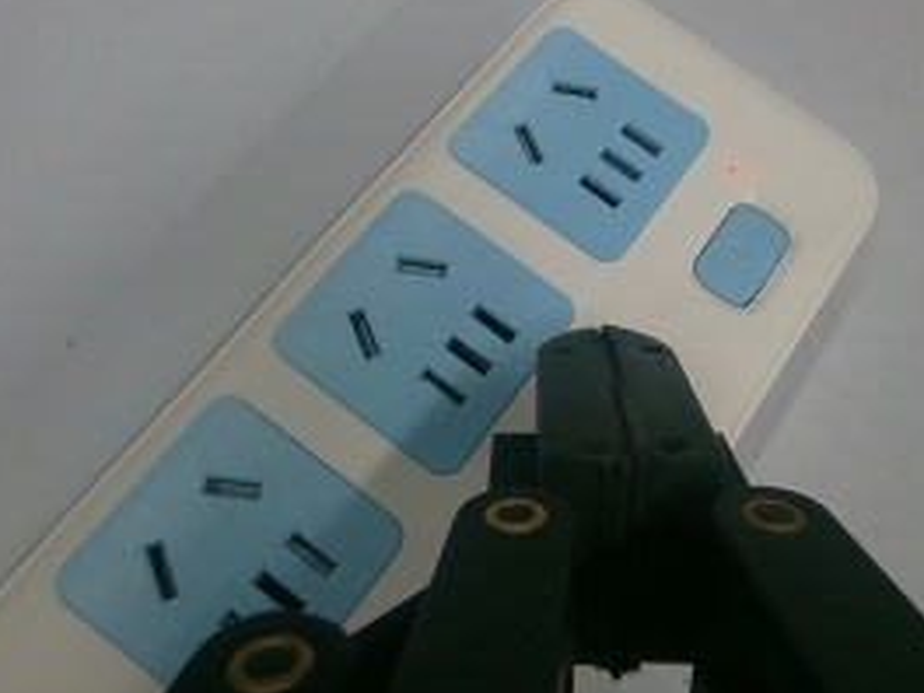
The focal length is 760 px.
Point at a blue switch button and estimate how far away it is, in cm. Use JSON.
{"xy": [743, 253], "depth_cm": 12.7}
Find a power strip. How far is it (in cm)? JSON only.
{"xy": [617, 194], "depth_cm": 12.6}
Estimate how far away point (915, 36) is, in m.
0.181
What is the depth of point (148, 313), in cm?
14.1
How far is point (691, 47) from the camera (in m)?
0.138
